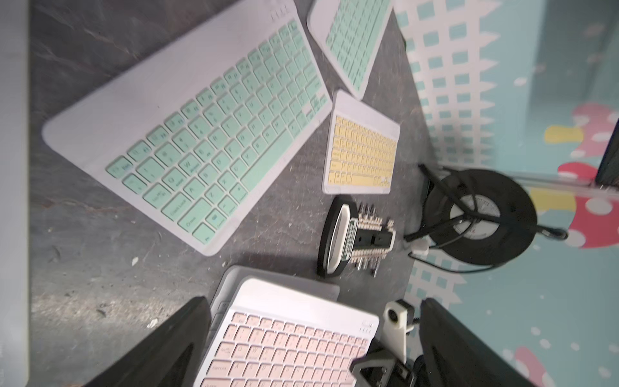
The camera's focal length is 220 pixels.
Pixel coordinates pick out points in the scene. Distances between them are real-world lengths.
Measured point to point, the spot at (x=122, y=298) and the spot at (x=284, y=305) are 177 mm apart.
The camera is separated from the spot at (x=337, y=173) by 350 mm.
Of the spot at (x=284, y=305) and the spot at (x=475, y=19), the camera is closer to the spot at (x=284, y=305).
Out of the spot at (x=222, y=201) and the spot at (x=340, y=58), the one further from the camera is the spot at (x=340, y=58).
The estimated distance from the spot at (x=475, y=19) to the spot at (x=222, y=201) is 542 mm.
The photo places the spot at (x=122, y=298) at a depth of 173 mm.
